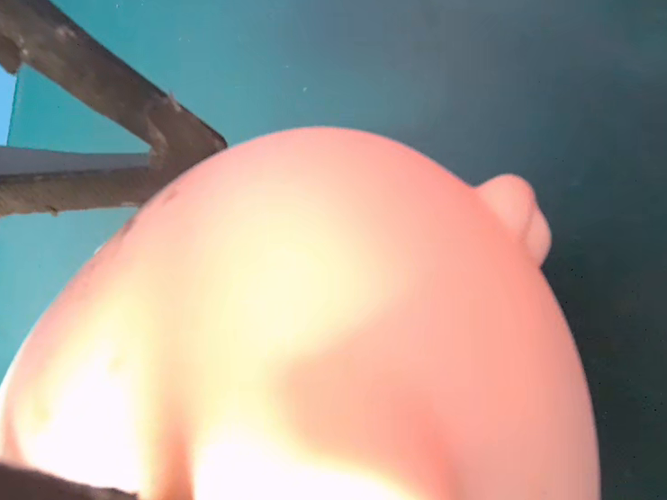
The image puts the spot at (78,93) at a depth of 13.0cm.
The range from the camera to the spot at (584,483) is 9.1cm.
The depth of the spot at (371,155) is 9.8cm.
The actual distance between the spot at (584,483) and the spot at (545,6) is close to 10.8cm.
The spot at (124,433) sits 8.1cm from the camera.
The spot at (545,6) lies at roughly 15.4cm from the camera.
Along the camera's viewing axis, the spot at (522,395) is 8.7cm out.
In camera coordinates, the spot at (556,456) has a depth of 8.7cm.
